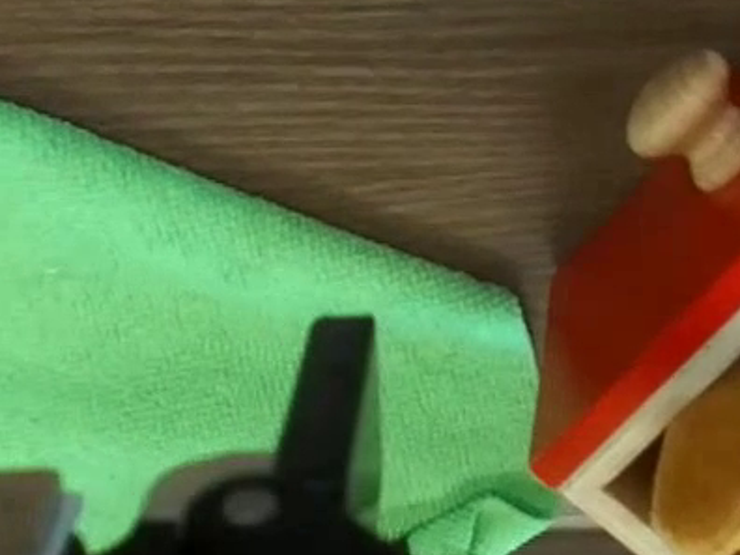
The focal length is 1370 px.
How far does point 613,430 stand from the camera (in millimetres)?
234

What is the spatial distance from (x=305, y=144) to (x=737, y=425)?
13.4 centimetres

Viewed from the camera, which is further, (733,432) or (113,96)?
(113,96)

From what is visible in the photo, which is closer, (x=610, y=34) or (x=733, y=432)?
(x=733, y=432)

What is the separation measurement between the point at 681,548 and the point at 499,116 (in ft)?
0.398

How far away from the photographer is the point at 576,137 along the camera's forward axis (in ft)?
1.020

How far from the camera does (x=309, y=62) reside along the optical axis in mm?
311

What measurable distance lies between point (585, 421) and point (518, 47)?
10.3cm

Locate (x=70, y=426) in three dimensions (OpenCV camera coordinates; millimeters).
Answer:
(-72, 36, 348)

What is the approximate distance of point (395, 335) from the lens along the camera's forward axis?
33.2cm

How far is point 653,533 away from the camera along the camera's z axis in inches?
9.17

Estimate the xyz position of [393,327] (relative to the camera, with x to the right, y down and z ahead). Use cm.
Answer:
(0.6, 1.2, 33.1)

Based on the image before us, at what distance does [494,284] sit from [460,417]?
0.036m

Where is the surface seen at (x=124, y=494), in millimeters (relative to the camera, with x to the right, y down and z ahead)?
(-60, 54, 353)

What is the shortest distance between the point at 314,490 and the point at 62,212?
0.221 meters

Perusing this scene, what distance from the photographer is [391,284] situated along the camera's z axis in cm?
32.4

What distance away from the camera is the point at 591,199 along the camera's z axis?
317mm

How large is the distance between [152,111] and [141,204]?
0.85 inches

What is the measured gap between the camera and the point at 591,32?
11.80 inches

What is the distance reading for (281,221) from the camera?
0.321 meters
